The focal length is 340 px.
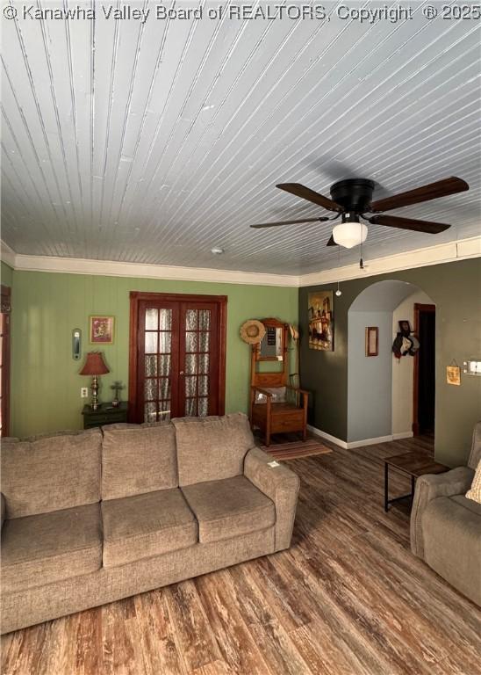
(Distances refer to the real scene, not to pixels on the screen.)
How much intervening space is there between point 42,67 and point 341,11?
1031 millimetres

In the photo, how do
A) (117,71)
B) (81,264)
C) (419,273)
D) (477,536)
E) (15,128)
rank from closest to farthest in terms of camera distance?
(117,71)
(15,128)
(477,536)
(419,273)
(81,264)

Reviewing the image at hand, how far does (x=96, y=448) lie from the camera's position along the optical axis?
2.49 m

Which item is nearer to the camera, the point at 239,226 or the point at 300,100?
the point at 300,100

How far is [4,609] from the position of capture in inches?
70.6

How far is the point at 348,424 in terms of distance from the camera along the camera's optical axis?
4.85 meters

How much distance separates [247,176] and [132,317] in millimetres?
3309

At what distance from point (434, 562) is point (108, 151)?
325 centimetres

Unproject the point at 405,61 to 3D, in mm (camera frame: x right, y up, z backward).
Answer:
(576, 963, -1197)

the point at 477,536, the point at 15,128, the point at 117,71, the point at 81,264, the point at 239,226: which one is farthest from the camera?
the point at 81,264

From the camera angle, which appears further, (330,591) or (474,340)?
(474,340)

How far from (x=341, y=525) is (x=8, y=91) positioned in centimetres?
351

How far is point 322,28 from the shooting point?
1070 millimetres

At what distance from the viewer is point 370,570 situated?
2.37 m

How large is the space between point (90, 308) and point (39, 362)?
37.2 inches

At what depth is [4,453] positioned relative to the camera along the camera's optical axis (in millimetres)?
2258

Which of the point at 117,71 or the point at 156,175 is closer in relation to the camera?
the point at 117,71

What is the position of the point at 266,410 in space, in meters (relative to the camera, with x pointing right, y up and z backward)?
(0.37, -1.06, -4.95)

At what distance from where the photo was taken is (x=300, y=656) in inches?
68.3

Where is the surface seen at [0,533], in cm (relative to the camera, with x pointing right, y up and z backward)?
(-138, -113, -196)

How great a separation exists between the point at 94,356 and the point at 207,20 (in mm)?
4051

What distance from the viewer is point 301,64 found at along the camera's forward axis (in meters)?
1.21

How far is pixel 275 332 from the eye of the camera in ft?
18.5
